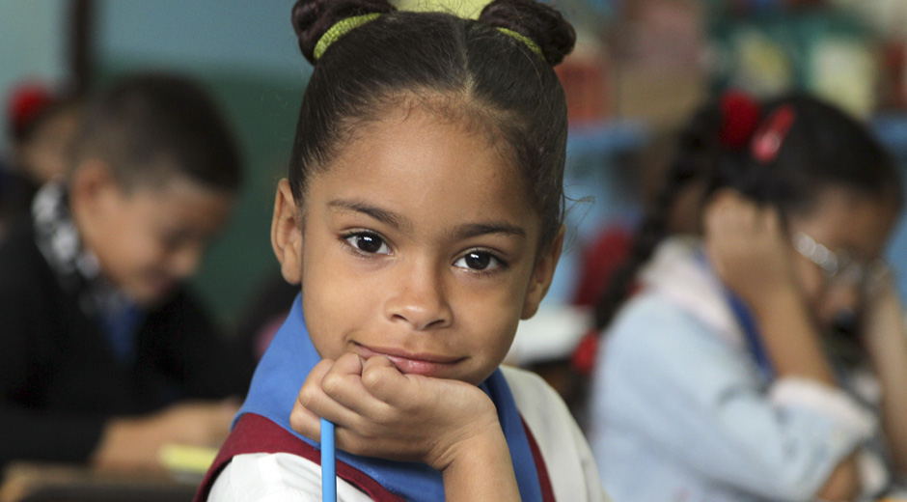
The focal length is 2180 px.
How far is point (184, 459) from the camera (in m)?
1.430
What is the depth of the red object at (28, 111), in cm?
308.7
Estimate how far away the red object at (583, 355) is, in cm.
185.0
